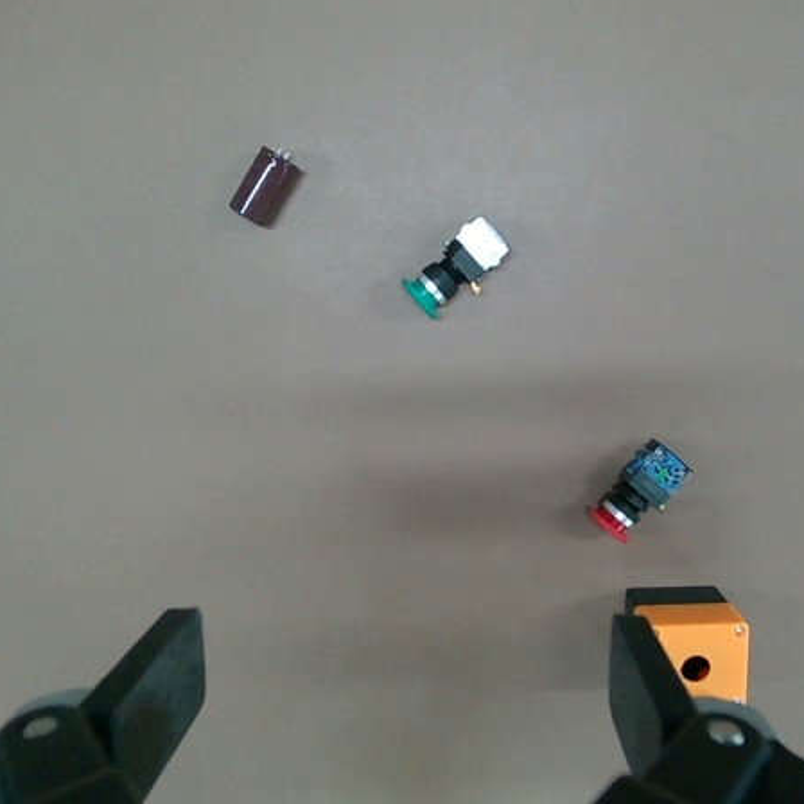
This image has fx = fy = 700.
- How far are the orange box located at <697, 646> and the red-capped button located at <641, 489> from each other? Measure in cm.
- 12.1 centimeters
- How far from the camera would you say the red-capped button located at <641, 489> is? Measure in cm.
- 52.4 centimeters
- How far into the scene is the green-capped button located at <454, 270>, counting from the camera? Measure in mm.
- 505 millimeters
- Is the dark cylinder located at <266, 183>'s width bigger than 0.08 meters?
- no
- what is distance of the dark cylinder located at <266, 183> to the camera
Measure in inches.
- 19.5 inches
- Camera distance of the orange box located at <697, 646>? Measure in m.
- 0.508 meters
